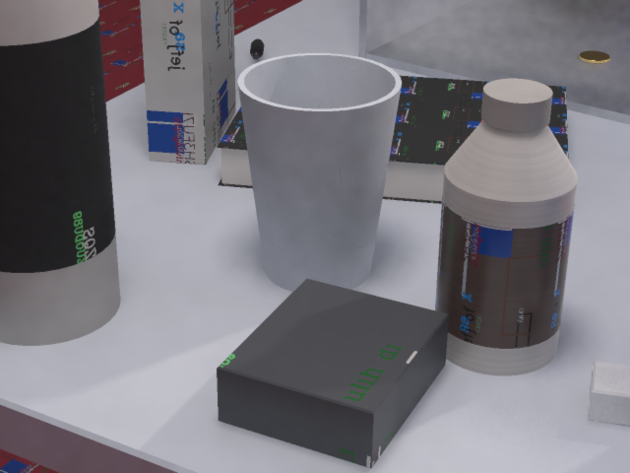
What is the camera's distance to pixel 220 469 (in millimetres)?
508

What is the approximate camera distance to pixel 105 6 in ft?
10.798

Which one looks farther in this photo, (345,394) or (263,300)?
(263,300)

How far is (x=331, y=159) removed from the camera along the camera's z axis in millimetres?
588

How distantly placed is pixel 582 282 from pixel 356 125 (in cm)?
15.7

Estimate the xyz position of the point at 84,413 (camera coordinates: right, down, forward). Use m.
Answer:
(-0.102, 0.078, 0.541)

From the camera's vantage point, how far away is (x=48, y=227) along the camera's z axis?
0.562 meters

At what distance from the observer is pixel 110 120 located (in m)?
0.837

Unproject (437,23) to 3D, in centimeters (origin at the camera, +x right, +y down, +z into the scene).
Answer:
(10.1, -17.5, 101.0)

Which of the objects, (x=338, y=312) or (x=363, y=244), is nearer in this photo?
(x=338, y=312)

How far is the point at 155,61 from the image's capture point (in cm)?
74.6

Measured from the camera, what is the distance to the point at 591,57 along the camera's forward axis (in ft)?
3.061

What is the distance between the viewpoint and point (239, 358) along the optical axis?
1.734 ft

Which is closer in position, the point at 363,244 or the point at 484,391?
the point at 484,391

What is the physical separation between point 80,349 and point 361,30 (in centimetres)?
43.5

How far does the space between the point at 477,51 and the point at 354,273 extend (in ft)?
1.210

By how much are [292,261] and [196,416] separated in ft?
0.378
